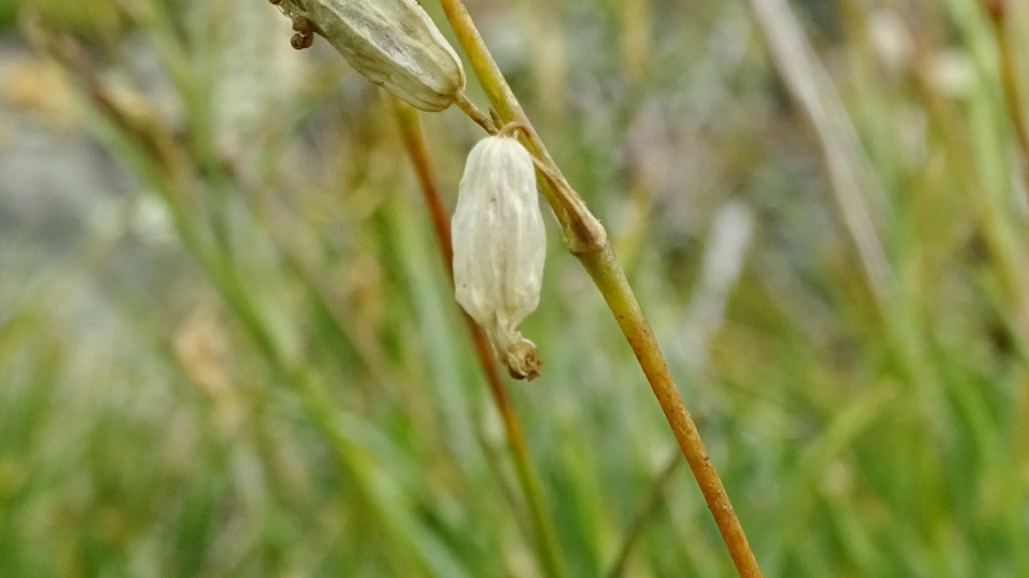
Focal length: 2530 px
The dried seed capsule at pixel (500, 248) appears at a camera distance of 14.0 centimeters.
A gripper closing on the dried seed capsule at pixel (500, 248) needs an opening of about 0.5 centimeters.
In real life, the dried seed capsule at pixel (500, 248) is about 1.3 centimeters long.
